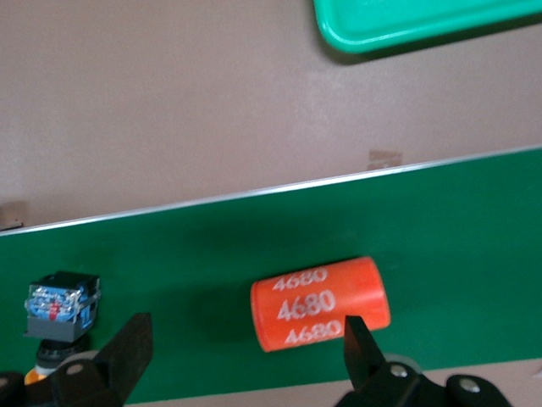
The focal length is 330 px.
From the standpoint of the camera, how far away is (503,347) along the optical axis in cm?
23.2

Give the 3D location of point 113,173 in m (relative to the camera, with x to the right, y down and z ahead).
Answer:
(-0.149, -0.029, 0.304)

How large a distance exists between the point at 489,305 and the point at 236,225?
0.614 feet

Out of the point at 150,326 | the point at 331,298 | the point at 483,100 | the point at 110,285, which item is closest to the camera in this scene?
the point at 150,326

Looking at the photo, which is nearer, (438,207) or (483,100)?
(438,207)

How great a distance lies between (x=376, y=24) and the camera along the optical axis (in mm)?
270

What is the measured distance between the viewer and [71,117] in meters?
0.299

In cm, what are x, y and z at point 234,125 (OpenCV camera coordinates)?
(-3.5, -7.0, 29.1)

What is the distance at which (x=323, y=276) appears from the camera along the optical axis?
21.0cm

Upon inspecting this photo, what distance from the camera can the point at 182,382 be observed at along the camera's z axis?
0.253 m

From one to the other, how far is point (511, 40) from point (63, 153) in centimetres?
40.4

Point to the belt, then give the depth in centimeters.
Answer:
(229, 280), 23.9 centimeters

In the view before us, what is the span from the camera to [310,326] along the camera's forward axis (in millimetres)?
201

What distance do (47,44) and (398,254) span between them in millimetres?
346

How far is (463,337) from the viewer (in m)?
0.233

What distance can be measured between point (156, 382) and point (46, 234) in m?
0.141

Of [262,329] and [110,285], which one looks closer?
[262,329]

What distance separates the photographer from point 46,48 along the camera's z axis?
29.1cm
